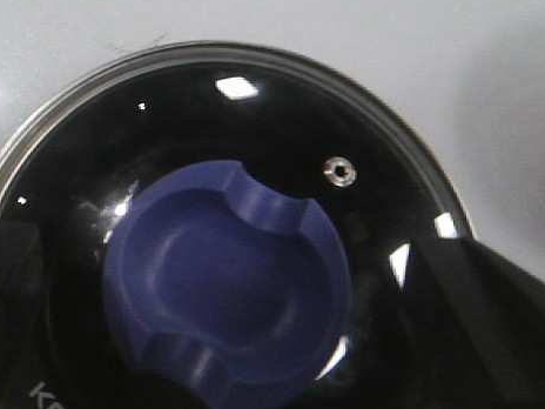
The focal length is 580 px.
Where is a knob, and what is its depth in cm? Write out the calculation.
Pixel: (228, 293)
Edge pixels: (114, 228), (335, 345)
Size in pixels = sqrt((335 - 114)^2 + (345 - 228)^2) = 250 px
Real size: about 5.8 cm
Distance = focal length * real size / size in pixels = 580 * 5.8 / 250 = 13.5 cm
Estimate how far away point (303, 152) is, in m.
0.201
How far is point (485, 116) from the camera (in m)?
0.296
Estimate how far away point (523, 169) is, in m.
0.289
